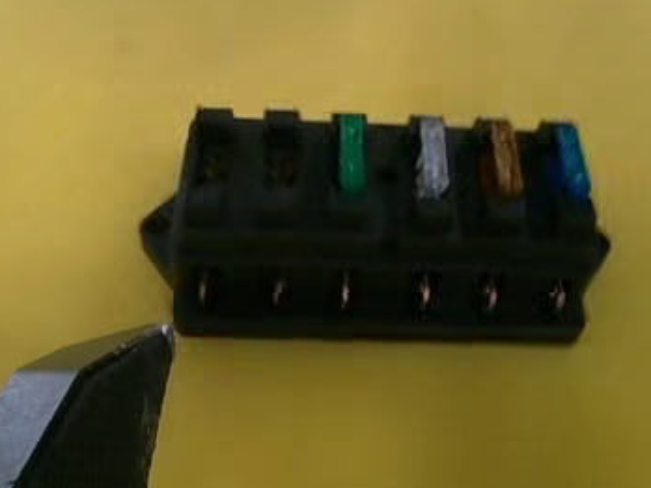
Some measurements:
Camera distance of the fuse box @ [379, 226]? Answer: 158 mm.
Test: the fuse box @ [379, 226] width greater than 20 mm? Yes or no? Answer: Yes.
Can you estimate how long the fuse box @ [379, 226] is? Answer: 105 mm.
